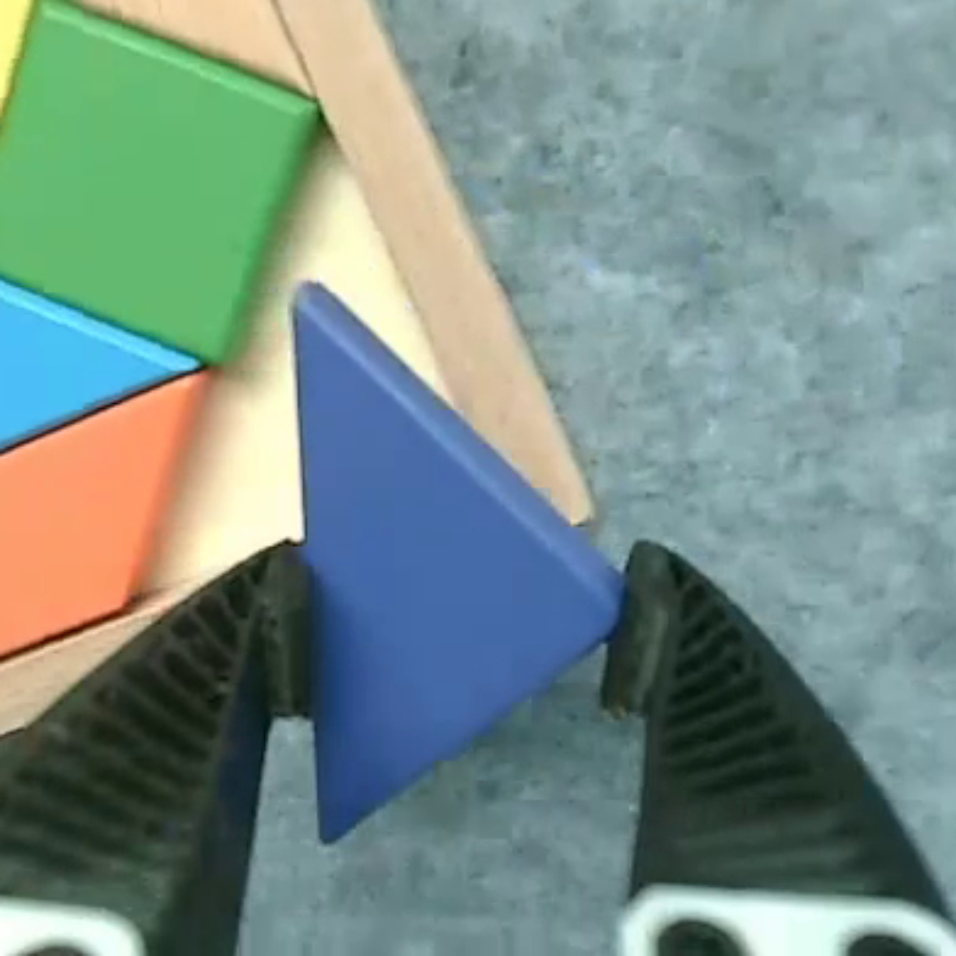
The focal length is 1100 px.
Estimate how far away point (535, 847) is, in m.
0.165
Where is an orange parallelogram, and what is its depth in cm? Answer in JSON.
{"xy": [8, 545], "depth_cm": 15.5}
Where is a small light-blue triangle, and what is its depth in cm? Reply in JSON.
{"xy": [8, 374], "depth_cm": 14.8}
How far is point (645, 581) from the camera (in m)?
0.117
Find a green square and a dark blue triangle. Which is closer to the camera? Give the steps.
Green square: pixel (140, 179), depth ≈ 14.0 cm
Dark blue triangle: pixel (432, 554), depth ≈ 11.8 cm
Compare the depths: 11.8 < 14.0
Closer: dark blue triangle
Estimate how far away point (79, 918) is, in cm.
7.5
